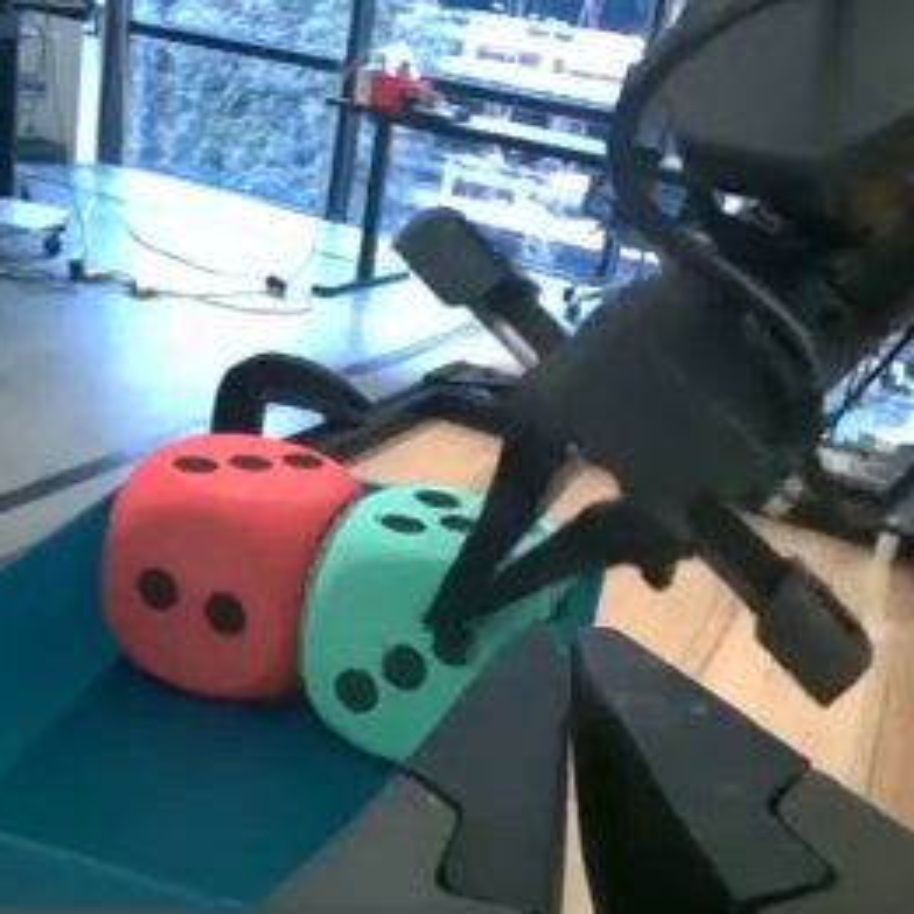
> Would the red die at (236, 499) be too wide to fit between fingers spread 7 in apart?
no
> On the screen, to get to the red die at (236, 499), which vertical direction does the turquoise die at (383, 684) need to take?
up
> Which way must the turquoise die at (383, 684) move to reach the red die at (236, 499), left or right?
left
